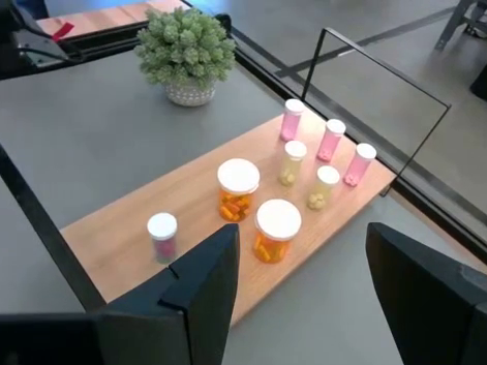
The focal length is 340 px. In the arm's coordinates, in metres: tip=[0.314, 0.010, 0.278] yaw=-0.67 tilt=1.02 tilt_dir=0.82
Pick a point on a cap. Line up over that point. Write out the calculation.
Cap: at (277, 215)
Going straight down, the gripper lands: below the picture
Offset right in the picture ≈ 0.012 m
Offset up in the picture ≈ 0.132 m
Picture right, in the arm's axes = (cos(yaw), sin(yaw)) = (cos(-0.67), sin(-0.67)) = (0.784, -0.621)
Picture up, in the arm's axes = (-sin(yaw), cos(yaw)) = (0.621, 0.784)
Move = offset right × picture right + offset up × picture up = 0.012 × (0.784, -0.621) + 0.132 × (0.621, 0.784) = (0.091, 0.096) m
Goal = tip + move = (0.314, 0.010) + (0.091, 0.096) = (0.405, 0.106) m
Distance to move = √(0.091² + 0.096²) = 0.132 m
Already lined up (within 0.02 m)? 0.132 ≥ 0.02, so no
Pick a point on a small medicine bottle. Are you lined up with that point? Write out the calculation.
Small medicine bottle: at (238, 176)
Going straight down, the gripper lands: below the picture
Offset right in the picture ≈ -0.030 m
Offset up in the picture ≈ 0.175 m
Picture right, in the arm's axes = (cos(yaw), sin(yaw)) = (cos(-0.67), sin(-0.67)) = (0.784, -0.621)
Picture up, in the arm's axes = (-sin(yaw), cos(yaw)) = (0.621, 0.784)
Move = offset right × picture right + offset up × picture up = -0.030 × (0.784, -0.621) + 0.175 × (0.621, 0.784) = (0.085, 0.156) m
Goal = tip + move = (0.314, 0.010) + (0.085, 0.156) = (0.399, 0.166) m
Distance to move = √(0.085² + 0.156²) = 0.178 m
Lined up (within 0.02 m)? 0.178 ≥ 0.02, so no
